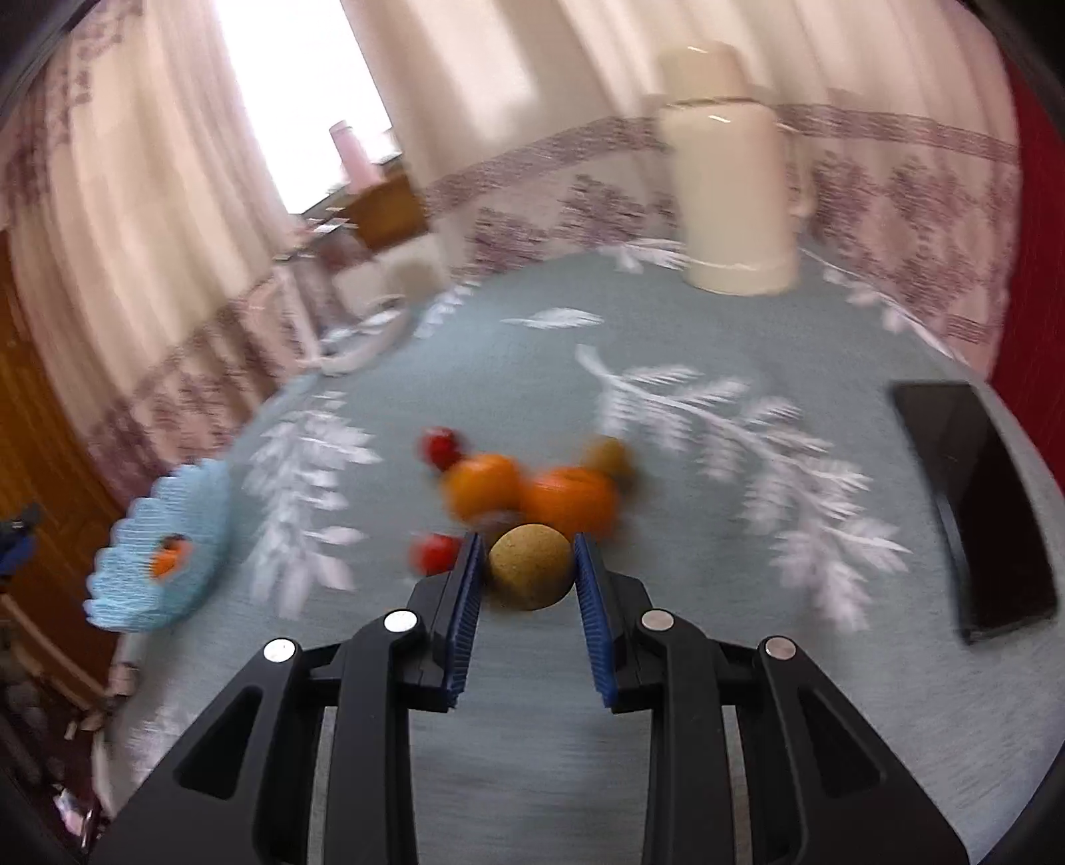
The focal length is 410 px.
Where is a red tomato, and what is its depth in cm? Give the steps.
Position in the image: (441, 446)
Endpoints: (438, 427), (443, 470)
Size in the image = sqrt((443 - 438)**2 + (470 - 427)**2) = 43 px
Physical size ~ 2.9 cm
Depth = focal length * physical size / size in the image = 410 * 2.9 / 43 = 27.7 cm
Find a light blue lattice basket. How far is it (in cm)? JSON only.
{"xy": [190, 503], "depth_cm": 33.0}
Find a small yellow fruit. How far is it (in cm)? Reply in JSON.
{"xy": [530, 563], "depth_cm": 10.9}
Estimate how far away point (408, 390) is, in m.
0.385
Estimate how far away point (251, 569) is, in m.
0.259
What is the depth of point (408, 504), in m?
0.262
